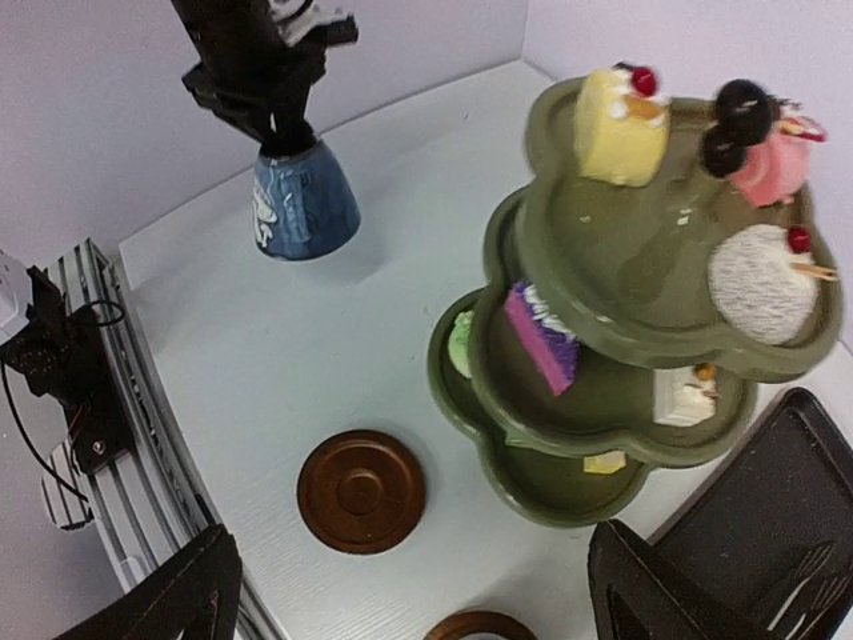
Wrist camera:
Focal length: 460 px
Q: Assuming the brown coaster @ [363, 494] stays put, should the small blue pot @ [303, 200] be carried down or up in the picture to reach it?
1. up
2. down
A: 2. down
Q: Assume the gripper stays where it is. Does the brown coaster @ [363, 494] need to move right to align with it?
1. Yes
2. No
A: 1. Yes
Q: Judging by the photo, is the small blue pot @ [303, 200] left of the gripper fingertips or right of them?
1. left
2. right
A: 1. left
